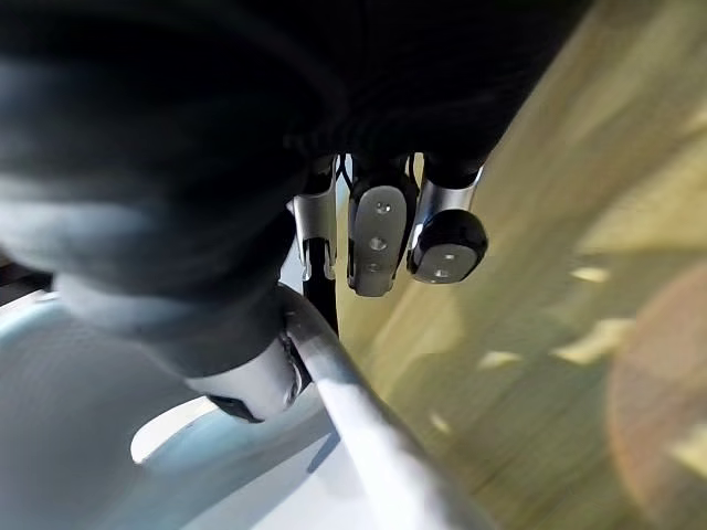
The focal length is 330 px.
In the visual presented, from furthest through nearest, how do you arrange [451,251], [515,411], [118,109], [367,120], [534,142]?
1. [515,411]
2. [534,142]
3. [451,251]
4. [367,120]
5. [118,109]

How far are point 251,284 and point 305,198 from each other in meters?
0.06

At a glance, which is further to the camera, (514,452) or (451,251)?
(514,452)

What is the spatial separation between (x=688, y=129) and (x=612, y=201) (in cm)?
3.1

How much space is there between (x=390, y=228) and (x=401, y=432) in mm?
61

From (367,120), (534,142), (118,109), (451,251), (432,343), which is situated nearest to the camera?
(118,109)

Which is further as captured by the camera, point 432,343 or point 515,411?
point 432,343

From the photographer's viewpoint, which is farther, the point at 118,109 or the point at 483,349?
the point at 483,349

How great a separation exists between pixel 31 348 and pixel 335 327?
0.14 meters

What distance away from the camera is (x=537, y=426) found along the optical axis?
162 millimetres

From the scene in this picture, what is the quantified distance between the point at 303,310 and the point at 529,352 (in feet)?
0.40

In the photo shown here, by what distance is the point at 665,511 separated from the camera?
0.427ft

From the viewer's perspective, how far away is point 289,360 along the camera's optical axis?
96 mm

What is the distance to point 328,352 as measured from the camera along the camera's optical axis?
87 mm

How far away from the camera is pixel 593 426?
0.15 m

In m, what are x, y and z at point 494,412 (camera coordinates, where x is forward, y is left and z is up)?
(0.175, -0.079, -0.071)

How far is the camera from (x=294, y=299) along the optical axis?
10.1cm

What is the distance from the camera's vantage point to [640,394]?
5.26 inches

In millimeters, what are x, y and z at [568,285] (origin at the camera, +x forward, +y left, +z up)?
(144, -97, -4)

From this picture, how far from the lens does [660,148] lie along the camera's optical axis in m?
0.12

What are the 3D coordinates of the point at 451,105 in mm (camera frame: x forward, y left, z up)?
(62, -20, 32)

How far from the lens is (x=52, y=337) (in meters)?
0.15

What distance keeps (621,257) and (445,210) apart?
80 millimetres
